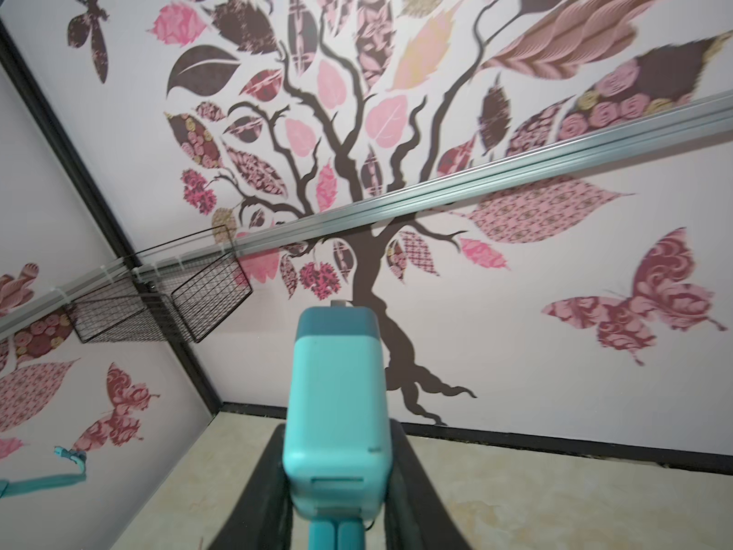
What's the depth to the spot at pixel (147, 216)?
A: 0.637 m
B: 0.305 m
A: 0.637 m
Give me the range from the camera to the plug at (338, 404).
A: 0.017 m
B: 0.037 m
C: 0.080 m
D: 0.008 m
C: 0.080 m
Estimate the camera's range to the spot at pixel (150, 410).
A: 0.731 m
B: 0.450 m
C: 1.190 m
A: 0.731 m
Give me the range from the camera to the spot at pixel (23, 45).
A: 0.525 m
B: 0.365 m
A: 0.525 m
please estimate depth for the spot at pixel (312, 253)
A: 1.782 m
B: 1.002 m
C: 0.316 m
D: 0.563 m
D: 0.563 m
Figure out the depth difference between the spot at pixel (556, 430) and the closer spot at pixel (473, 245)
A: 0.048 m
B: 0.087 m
B: 0.087 m
